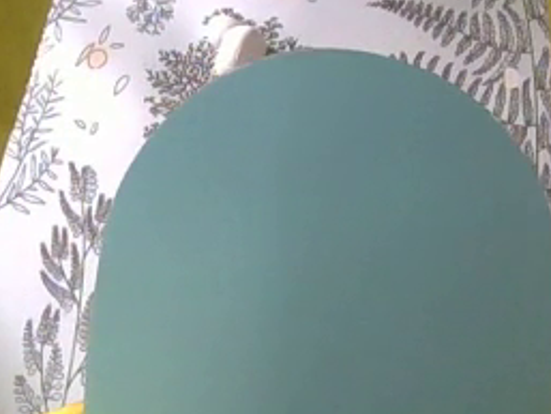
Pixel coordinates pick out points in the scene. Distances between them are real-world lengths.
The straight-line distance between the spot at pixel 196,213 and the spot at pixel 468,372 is 2.6 cm.
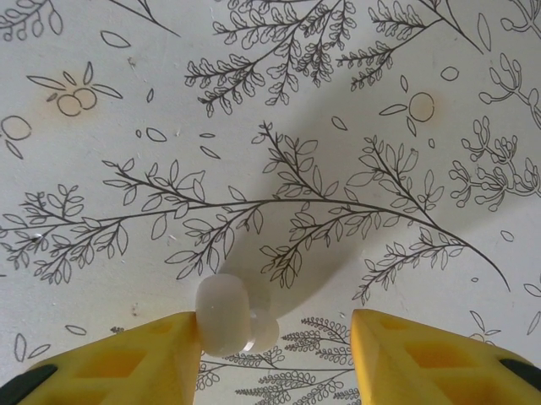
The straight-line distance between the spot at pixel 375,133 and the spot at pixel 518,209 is 6.4 cm.
